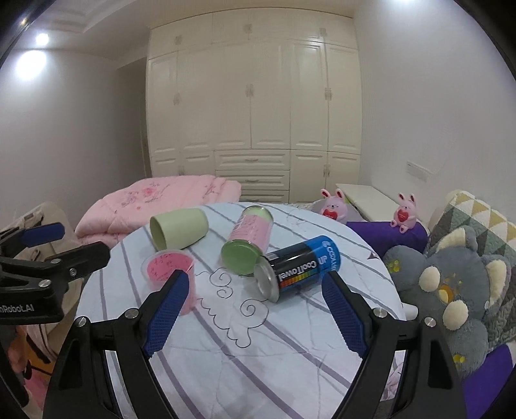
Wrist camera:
[request] Quick check: the blue-black can at (283, 269) wider than 0.02 metres? Yes or no?
[reply] yes
[request] Give an estimate of the distance between the blue-black can at (283, 269) and the pink cup at (158, 268). Use meters. No need to be exact. Use a full sentence.
[reply] Between the blue-black can at (283, 269) and the pink cup at (158, 268), the distance is 0.16 metres.
